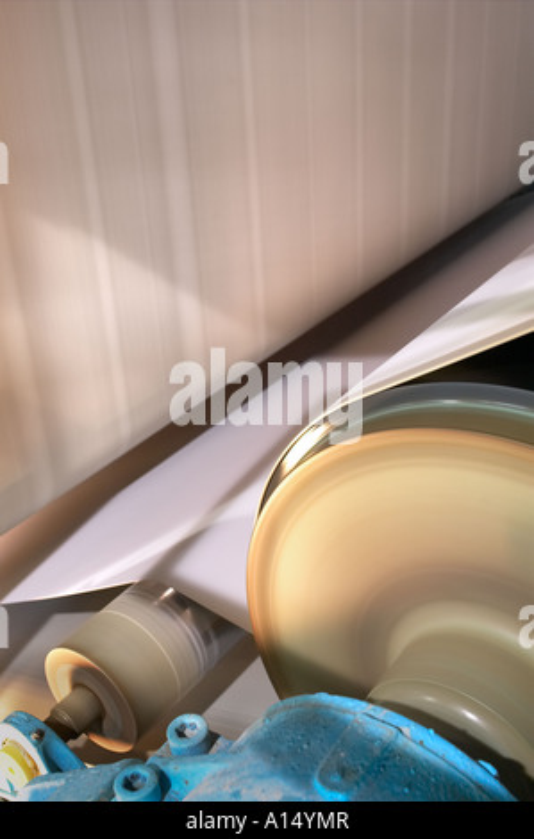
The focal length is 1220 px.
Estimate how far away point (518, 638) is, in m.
1.834
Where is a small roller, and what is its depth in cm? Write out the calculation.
Pixel: (133, 664)
Edge pixels: (49, 725), (208, 611)
Size in the image = √((208 - 49)² + (725 - 611)²) = 196 px
True size ≈ 35.0 cm
Depth = focal length · true size / size in the image = 1220 · 35.0 / 196 = 217.9 cm
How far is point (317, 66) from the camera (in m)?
2.444
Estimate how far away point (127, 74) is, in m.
2.090
